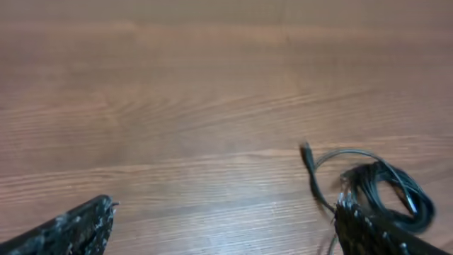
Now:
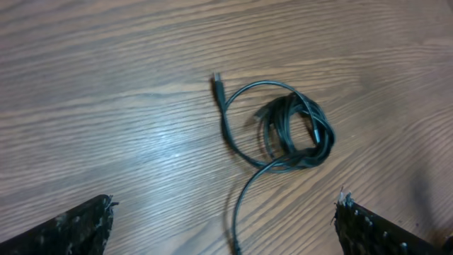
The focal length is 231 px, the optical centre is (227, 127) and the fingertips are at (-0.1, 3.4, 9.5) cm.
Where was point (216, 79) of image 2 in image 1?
[306, 147]
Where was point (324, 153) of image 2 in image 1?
[424, 222]
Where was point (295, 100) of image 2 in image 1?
[380, 167]
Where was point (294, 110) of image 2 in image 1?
[380, 177]
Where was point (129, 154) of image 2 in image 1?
[238, 196]
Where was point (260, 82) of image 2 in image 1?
[346, 150]
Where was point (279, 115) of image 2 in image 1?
[365, 179]
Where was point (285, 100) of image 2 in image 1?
[369, 167]
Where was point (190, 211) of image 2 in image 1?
[284, 253]
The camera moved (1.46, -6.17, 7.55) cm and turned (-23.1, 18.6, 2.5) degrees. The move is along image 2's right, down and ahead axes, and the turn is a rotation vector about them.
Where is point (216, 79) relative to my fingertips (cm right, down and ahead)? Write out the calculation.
Same point in image 1: (306, 147)
Lens distortion: small
Corrected for the turn = (306, 147) rotated by (23.1, -18.6, -2.5) degrees = (228, 50)
Shift in y = 50 - 79 = -29 px
Pixels from centre = 50 - 127 = -77 px
Depth = (focal length · move down - pixels from centre · move ahead) / shift = (231 · (-6.17) - (-77) · 7.55) / (-29) = (-1425.27 - (-581.35)) / (-29) = -843.92 / (-29) = 29.1 cm
Right of the camera = (x - centre x) · depth / focal length = (216 - 227) · 29.1 / 231 = -1.4 cm
Down from the camera = (y - centre y) · depth / focal length = (79 - 127) · 29.1 / 231 = -6.0 cm
Offset = (right, down, depth) - fingertips = (-1.4, -6.0, 29.1) - (-0.1, 3.4, 9.5) = (-1.3, -9.4, 19.6) cm
Between the fingers? no
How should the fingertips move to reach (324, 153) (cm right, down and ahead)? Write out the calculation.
Same point in image 1: (424, 222)
Lens distortion: small
Corrected for the turn = (424, 222) rotated by (23.1, -18.6, -2.5) degrees = (313, 111)
Shift in y = 111 - 153 = -42 px
Pixels from centre = 111 - 127 = -16 px
Depth = (focal length · move down - pixels from centre · move ahead) / shift = (231 · (-6.17) - (-16) · 7.55) / (-42) = (-1425.27 - (-120.8)) / (-42) = -1304.47 / (-42) = 31.1 cm
Right of the camera = (x - centre x) · depth / focal length = (324 - 227) · 31.1 / 231 = 13.1 cm
Down from the camera = (y - centre y) · depth / focal length = (153 - 127) · 31.1 / 231 = 3.5 cm
Offset = (right, down, depth) - fingertips = (13.1, 3.5, 31.1) - (-0.1, 3.4, 9.5) = (13.2, 0.1, 21.6) cm
Between the fingers? no
